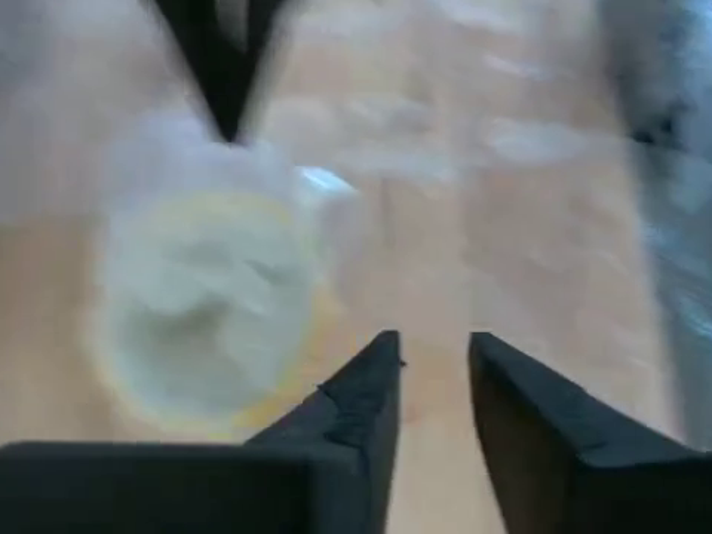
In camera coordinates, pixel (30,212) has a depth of 13 inches.
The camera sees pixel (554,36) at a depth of 12 inches.
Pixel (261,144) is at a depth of 13 inches.
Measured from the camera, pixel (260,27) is 6 inches away.
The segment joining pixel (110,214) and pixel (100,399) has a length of 5 inches.
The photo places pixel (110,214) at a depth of 13 inches.
